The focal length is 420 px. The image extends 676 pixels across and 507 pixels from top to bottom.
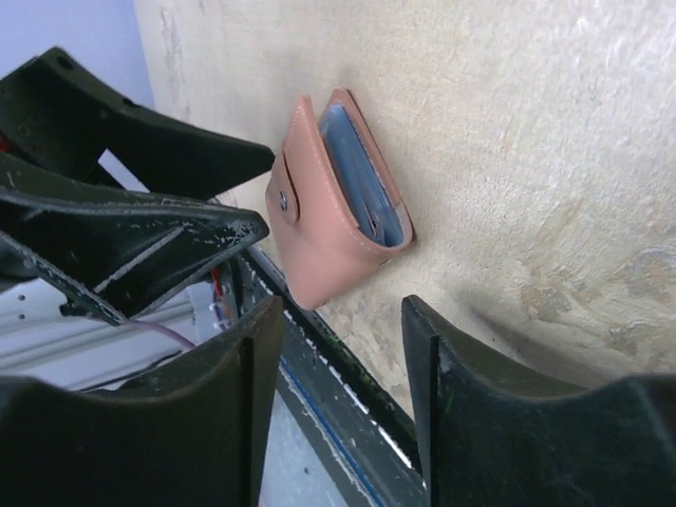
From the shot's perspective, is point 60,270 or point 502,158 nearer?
point 502,158

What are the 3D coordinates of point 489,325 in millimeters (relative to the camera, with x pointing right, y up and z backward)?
(49, -23, -141)

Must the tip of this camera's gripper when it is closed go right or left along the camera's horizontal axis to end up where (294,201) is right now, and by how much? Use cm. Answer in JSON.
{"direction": "left", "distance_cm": 2.2}

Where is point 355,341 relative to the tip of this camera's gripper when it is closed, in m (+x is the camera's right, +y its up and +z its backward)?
(0.007, -0.031, -0.088)

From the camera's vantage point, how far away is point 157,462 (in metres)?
0.057

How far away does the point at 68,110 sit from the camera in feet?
0.672

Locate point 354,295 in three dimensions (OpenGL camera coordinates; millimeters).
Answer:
(5, -19, -223)

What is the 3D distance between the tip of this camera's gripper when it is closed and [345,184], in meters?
0.048

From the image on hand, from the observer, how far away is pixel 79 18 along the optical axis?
55.1 cm

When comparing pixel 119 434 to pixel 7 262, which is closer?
pixel 119 434

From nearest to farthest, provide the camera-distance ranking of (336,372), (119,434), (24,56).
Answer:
1. (119,434)
2. (336,372)
3. (24,56)

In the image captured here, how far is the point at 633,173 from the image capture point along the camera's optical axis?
9.1 cm

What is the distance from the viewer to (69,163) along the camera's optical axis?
200mm

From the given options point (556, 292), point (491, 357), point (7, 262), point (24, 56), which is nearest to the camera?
point (491, 357)

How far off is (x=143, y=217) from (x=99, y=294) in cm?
4.2

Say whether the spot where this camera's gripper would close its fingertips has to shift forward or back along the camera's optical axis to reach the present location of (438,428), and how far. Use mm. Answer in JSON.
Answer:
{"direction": "back", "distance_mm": 58}

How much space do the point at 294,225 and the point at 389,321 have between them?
0.215 feet

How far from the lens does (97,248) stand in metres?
0.179

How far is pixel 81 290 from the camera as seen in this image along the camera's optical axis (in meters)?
0.176

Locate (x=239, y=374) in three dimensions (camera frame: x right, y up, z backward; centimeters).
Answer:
(-2.2, -2.4, -8.7)

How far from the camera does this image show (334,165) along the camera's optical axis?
0.550 ft

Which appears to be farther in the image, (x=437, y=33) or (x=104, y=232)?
(x=104, y=232)

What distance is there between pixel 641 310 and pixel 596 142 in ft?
0.134

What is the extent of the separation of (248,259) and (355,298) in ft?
0.637

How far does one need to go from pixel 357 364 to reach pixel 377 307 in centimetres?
7.1

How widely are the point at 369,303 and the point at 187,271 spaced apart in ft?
0.293

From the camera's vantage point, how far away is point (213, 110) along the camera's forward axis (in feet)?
1.177
